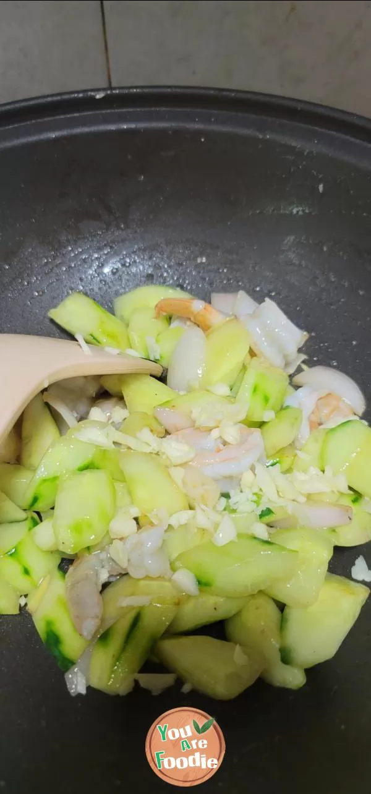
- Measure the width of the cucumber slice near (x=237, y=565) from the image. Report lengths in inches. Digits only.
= 1.0
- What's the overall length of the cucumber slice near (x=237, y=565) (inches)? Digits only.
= 2.1
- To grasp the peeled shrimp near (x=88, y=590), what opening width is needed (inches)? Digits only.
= 0.6
